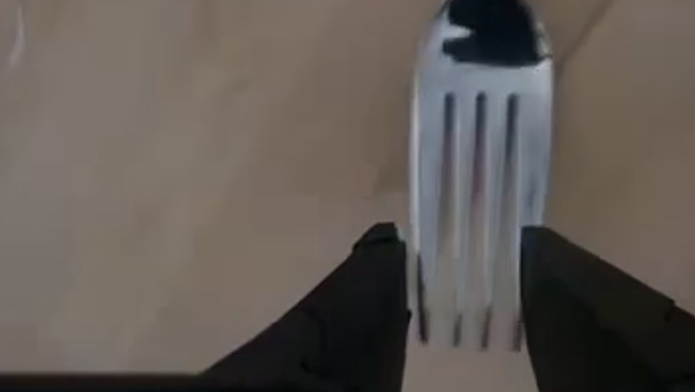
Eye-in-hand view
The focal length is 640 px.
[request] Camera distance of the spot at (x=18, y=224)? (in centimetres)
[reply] 16.0
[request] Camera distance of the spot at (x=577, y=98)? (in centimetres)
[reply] 12.3
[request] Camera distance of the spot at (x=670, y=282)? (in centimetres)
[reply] 12.9
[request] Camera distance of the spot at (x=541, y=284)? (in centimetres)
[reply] 8.8
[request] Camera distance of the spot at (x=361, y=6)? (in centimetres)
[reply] 12.7
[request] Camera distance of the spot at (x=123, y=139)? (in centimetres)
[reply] 14.8
